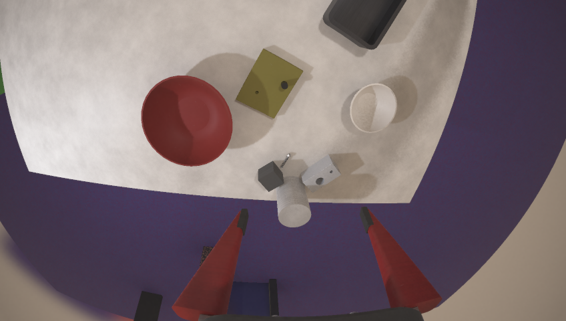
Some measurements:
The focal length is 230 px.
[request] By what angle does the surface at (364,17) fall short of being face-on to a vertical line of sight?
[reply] ~0°
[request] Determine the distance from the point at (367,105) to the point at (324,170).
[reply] ~14.4 cm
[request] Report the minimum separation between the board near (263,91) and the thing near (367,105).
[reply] ~9.2 cm
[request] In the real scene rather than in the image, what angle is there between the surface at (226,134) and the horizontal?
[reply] ~62°
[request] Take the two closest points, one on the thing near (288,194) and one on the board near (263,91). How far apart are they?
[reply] ~13.1 cm
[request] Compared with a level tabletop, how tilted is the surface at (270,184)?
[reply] ~0°
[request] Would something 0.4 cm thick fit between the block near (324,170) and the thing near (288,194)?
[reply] yes
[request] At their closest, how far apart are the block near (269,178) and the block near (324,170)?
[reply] ~3.6 cm
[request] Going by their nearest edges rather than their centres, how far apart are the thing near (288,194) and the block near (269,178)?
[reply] ~1.0 cm
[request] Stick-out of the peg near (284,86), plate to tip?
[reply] ~1.4 cm
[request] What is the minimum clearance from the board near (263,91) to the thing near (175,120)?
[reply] ~2.2 cm
